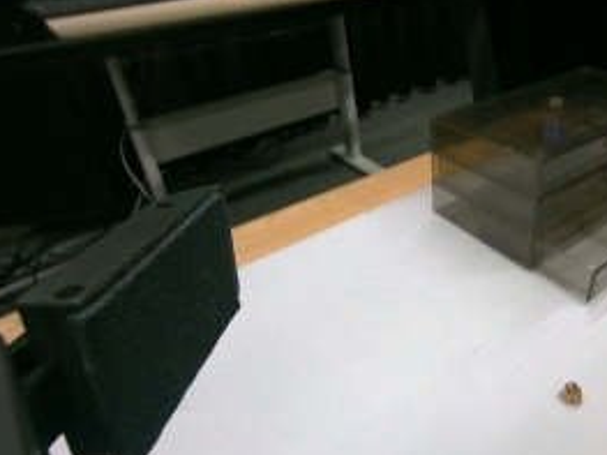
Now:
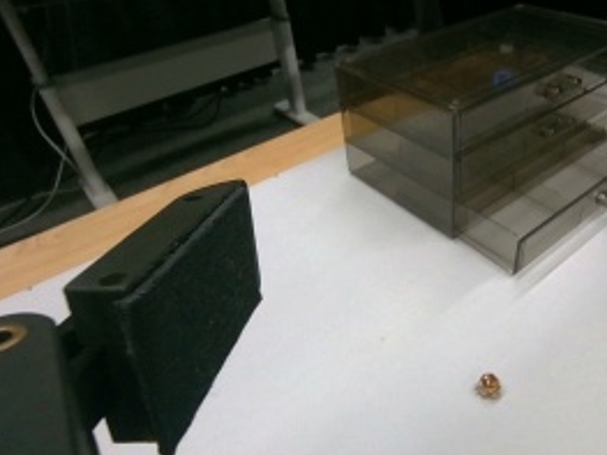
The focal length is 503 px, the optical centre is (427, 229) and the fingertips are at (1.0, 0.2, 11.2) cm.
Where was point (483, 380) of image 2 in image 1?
[566, 388]
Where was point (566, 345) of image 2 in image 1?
out of view
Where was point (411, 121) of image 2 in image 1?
[495, 166]
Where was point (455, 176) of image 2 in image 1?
[537, 215]
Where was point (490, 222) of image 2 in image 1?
[564, 256]
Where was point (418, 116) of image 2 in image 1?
[501, 162]
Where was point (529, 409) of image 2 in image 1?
out of view
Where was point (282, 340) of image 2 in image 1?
[384, 352]
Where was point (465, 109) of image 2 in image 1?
[549, 158]
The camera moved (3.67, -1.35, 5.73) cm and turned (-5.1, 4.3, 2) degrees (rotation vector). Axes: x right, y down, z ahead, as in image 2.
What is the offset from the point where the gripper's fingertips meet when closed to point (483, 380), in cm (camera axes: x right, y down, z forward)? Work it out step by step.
Match in image 1: (566, 388)
Lens distortion: small
Without the rotation = (566, 388) rotated by (5.1, -4.3, -2) degrees = (528, 334)
Shift in y = 334 - 380 = -46 px
Pixels from centre = 334 - 229 = 105 px
Depth = (focal length * move down - pixels from centre * move ahead) / shift = (503 * (-1.35) - 105 * 5.73) / (-46) = (-679.05 - 601.65) / (-46) = -1280.7 / (-46) = 27.8 cm
Right of the camera = (x - centre x) * depth / focal length = (483 - 427) * 27.8 / 503 = 3.1 cm
Down from the camera = (y - centre y) * depth / focal length = (380 - 229) * 27.8 / 503 = 8.3 cm
From the fingertips = (right, down, depth) - fingertips = (3.1, 8.3, 27.8) - (1.0, 0.2, 11.2) = (2.1, 8.1, 16.6) cm
Would closing now pinch that exact spot? no
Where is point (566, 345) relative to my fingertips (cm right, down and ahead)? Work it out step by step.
Match in image 1: out of view, so can't triangulate
Depth by eye: about 30.1 cm
Right of the camera = (x - centre x) * depth / focal length = (566 - 427) * 30.1 / 503 = 8.3 cm
Down from the camera = (y - centre y) * depth / focal length = (345 - 229) * 30.1 / 503 = 6.9 cm
From the fingertips = (right, down, depth) - fingertips = (8.3, 6.9, 30.1) - (1.0, 0.2, 11.2) = (7.3, 6.7, 18.9) cm
Would closing now pinch that exact spot? no
